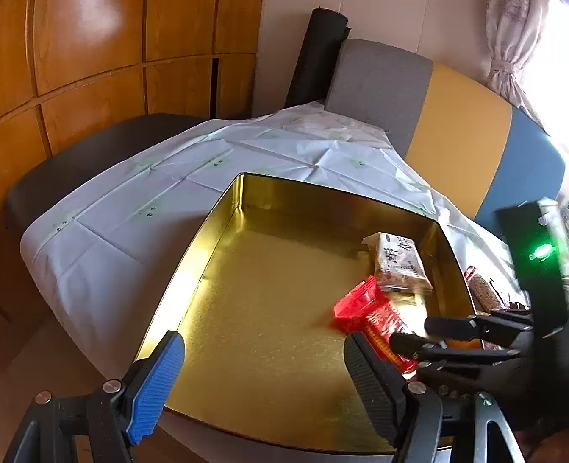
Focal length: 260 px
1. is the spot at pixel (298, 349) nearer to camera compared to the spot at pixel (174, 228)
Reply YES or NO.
YES
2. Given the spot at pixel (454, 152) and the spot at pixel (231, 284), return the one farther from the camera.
The spot at pixel (454, 152)
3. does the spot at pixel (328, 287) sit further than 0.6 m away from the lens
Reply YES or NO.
NO
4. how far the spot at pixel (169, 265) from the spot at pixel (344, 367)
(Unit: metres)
0.203 m
